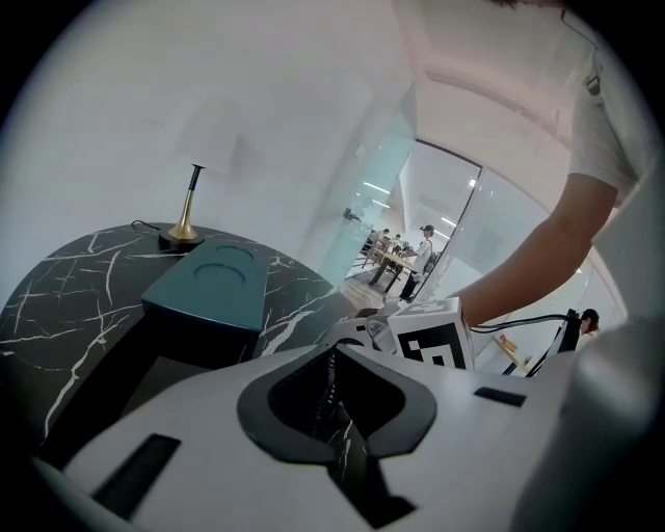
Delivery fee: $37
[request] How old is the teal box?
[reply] Can't tell from the photo.
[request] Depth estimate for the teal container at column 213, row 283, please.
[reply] 19.9 cm
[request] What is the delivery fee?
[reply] $37
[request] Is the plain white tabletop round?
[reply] The tabletop is rounded, but it's black with white veins, not plain white.
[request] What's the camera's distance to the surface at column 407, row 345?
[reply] 12.2 cm
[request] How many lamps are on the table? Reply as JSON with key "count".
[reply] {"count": 1}
